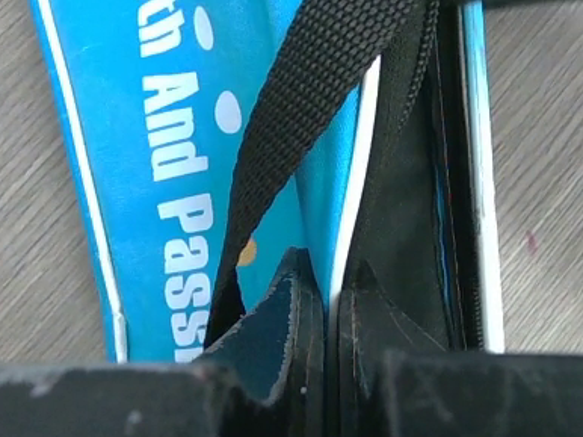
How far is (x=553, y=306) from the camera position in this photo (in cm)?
24.7

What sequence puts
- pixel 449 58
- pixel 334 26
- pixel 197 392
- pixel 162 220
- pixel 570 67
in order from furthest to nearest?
pixel 570 67 → pixel 162 220 → pixel 449 58 → pixel 334 26 → pixel 197 392

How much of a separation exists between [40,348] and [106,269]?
39 millimetres

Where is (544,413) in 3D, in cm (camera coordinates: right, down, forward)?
(1.5, 1.1, 3.4)

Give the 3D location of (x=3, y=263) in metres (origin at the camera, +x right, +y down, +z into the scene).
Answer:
(-0.107, 0.017, 0.231)

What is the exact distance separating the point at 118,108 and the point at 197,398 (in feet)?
0.673

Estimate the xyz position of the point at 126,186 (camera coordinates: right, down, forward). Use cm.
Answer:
(-6.1, -1.2, 22.5)

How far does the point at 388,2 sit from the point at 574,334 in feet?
0.629

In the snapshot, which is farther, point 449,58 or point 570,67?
point 570,67

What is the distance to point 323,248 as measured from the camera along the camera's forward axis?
12.2 cm

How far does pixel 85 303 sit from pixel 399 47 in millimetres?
165

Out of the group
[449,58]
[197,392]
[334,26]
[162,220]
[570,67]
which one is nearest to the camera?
[197,392]

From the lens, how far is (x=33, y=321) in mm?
231

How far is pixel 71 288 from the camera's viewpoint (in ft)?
0.762

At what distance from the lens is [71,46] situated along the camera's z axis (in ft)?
0.748

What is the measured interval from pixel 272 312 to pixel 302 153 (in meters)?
0.036

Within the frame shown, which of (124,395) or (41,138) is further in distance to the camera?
(41,138)

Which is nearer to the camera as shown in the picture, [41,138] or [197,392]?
[197,392]

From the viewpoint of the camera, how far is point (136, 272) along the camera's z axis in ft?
0.738

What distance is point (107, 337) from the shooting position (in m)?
0.229

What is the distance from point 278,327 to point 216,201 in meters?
0.120

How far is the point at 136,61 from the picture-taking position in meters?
0.222

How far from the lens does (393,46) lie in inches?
4.65
